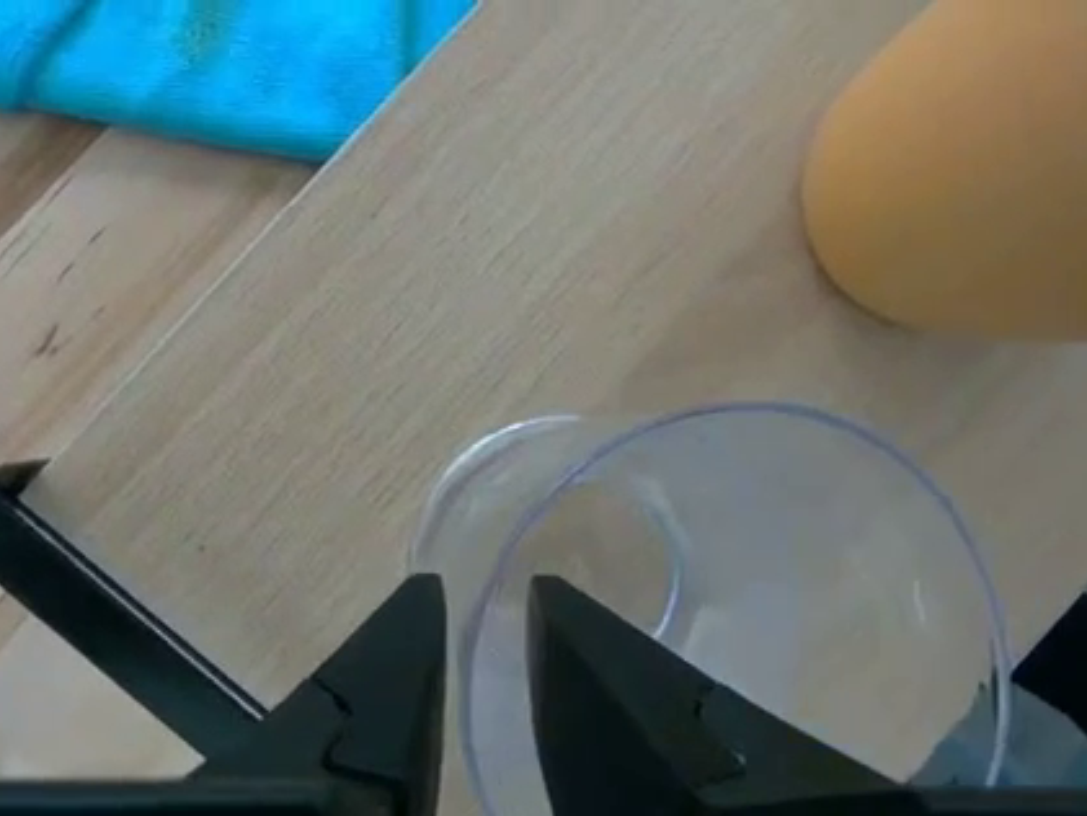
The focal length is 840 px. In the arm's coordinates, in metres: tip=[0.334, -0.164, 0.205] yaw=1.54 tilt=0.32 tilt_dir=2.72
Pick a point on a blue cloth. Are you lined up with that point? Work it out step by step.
Blue cloth: at (264, 76)
Where the gripper would land: (428, 541)
Gap right in the picture ≈ -0.042 m
Gap up in the picture ≈ 0.149 m
Picture right, in the arm's axes = (cos(yaw), sin(yaw)) = (cos(1.54), sin(1.54)) = (0.031, 1.000)
Picture up, in the arm's axes = (-sin(yaw), cos(yaw)) = (-1.000, 0.031)
Move = gap right × picture right + gap up × picture up = -0.042 × (0.031, 1.000) + 0.149 × (-1.000, 0.031) = (-0.150, -0.037) m
Goal = tip + move = (0.334, -0.164) + (-0.150, -0.037) = (0.184, -0.201) m
Length of the move = √((-0.150)² + (-0.037)²) = 0.154 m
Lined up (within 0.02 m)? 0.154 ≥ 0.02, so no
